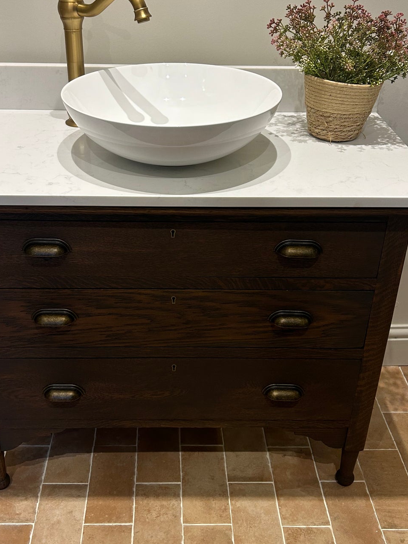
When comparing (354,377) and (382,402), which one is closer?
(354,377)

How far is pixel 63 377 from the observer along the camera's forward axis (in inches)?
53.6

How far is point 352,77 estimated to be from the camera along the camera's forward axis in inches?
49.0

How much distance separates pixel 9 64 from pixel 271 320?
883mm

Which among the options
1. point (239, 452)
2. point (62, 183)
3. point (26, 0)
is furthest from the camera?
point (239, 452)

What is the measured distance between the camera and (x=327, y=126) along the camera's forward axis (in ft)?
4.30

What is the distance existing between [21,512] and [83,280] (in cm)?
70

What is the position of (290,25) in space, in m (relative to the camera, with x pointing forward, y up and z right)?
(1.28, 0.54, 0.19)

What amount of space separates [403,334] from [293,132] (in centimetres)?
90

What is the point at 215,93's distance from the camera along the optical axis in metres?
1.37

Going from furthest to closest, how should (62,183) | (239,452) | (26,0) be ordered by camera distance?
(239,452)
(26,0)
(62,183)

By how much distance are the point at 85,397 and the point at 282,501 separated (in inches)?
23.1

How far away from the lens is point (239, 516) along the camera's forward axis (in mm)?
1519

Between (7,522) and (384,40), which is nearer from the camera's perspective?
(384,40)

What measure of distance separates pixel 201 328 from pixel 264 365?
0.19m

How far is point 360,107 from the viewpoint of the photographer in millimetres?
1262

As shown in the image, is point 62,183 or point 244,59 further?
point 244,59

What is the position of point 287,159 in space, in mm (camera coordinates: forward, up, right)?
(1259, 242, 179)

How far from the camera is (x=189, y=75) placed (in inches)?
54.0

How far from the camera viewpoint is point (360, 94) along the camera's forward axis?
1233 millimetres

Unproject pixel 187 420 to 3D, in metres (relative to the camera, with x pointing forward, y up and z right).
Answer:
(1.46, -0.36, -0.04)

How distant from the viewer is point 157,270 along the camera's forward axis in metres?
1.20

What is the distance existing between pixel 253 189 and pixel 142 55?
0.57 m
